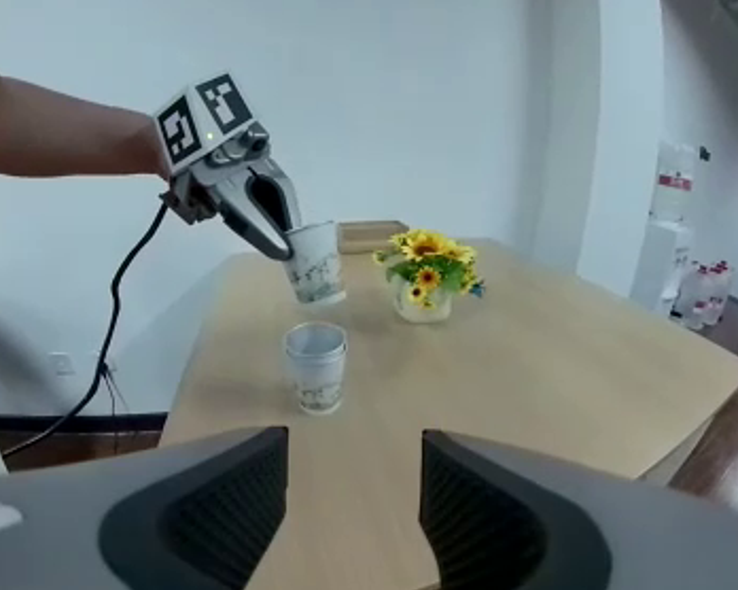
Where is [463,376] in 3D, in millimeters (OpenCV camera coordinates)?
(144, 125, 475)

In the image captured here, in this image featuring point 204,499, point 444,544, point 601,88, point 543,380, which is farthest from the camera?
point 601,88

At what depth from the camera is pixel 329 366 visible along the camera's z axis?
1.177 feet

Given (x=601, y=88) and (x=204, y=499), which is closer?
(x=204, y=499)

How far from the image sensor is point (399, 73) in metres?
0.970

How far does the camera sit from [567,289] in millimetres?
792

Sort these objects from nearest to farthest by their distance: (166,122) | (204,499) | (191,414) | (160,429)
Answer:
1. (204,499)
2. (166,122)
3. (191,414)
4. (160,429)

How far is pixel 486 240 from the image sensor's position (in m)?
1.258

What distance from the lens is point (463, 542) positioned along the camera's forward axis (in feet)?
0.265

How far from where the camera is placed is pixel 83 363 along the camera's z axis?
1008mm

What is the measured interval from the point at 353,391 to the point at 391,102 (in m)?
0.986

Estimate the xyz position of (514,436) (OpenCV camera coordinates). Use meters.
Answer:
(0.179, 0.175, 0.364)

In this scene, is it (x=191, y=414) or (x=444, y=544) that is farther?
(x=191, y=414)

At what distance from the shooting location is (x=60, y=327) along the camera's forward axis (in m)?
0.925

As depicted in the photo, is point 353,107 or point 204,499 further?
point 353,107

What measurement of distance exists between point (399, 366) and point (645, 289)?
1868 mm

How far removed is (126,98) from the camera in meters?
0.745

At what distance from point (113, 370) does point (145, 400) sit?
18.5 cm

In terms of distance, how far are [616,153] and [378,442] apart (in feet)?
4.683

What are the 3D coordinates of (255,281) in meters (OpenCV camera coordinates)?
(-0.298, -0.035, 0.811)

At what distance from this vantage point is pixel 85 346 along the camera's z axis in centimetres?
98.7

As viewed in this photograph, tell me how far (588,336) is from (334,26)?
1.135m

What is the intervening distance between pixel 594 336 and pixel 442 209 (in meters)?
0.796
